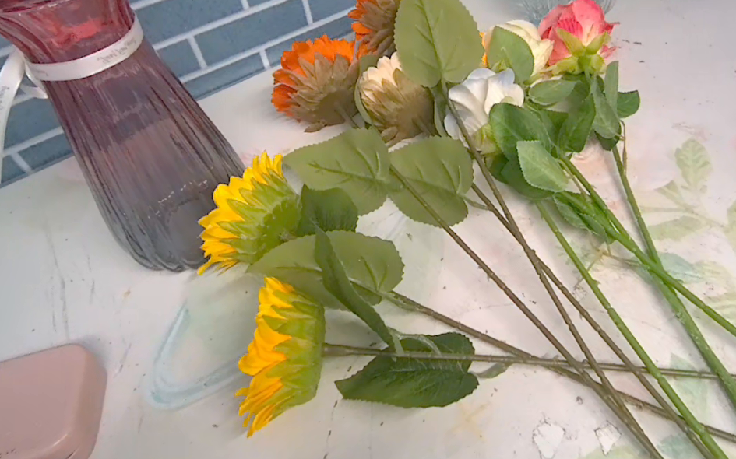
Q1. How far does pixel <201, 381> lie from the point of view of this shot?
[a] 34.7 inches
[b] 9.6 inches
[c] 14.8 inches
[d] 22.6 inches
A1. c

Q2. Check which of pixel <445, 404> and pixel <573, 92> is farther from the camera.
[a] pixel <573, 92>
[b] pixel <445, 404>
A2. a

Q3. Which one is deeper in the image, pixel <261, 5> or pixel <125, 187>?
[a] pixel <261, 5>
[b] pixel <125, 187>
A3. a

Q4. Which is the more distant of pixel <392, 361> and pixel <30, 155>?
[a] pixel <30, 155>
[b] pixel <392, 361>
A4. a

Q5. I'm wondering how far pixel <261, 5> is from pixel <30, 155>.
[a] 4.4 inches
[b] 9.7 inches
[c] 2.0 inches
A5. b

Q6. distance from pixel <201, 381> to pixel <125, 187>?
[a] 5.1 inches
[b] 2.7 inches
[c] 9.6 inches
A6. a

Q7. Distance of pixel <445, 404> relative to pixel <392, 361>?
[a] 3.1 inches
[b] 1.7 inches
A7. b

